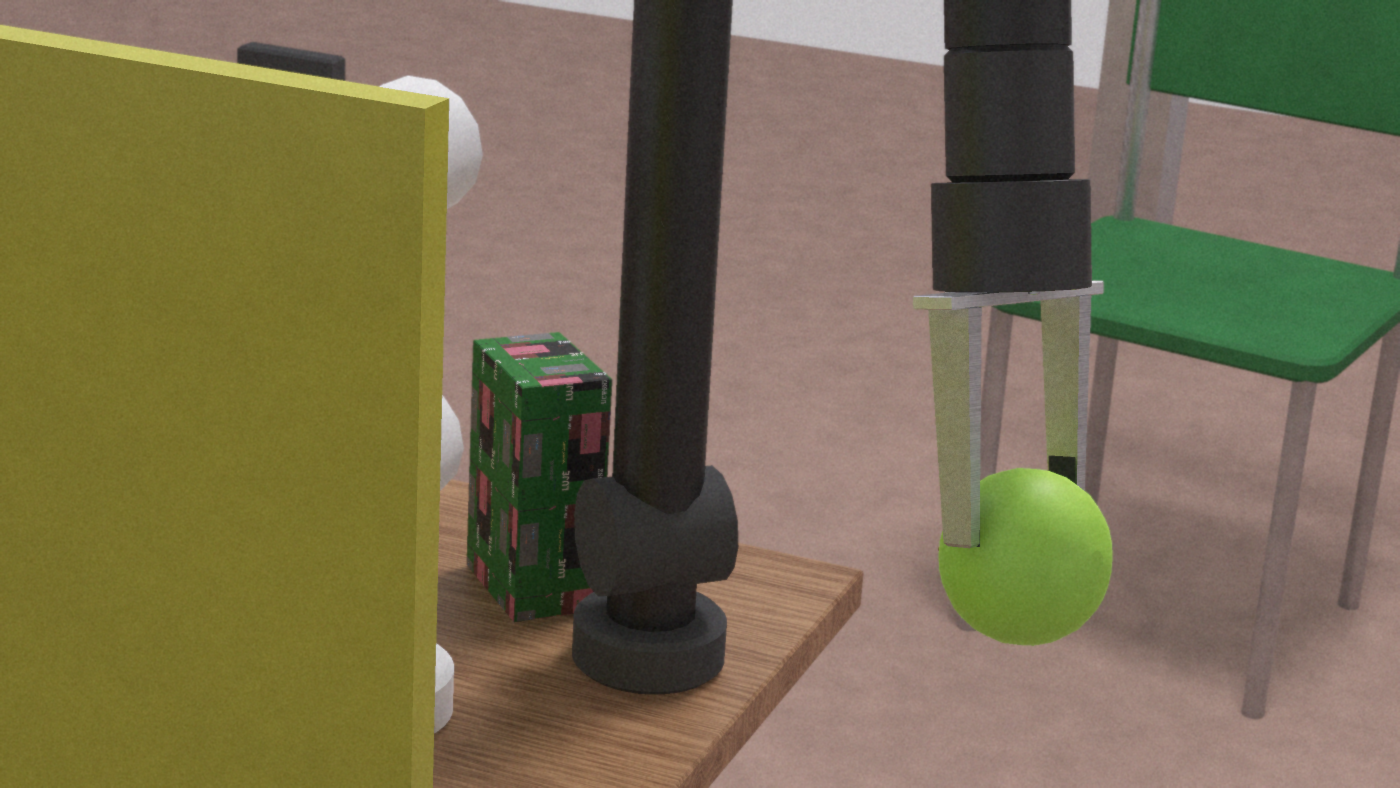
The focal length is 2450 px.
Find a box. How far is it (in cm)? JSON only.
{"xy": [533, 468], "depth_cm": 155.6}
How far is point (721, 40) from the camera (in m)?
1.397
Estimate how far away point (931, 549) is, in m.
3.350
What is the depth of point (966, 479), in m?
1.074
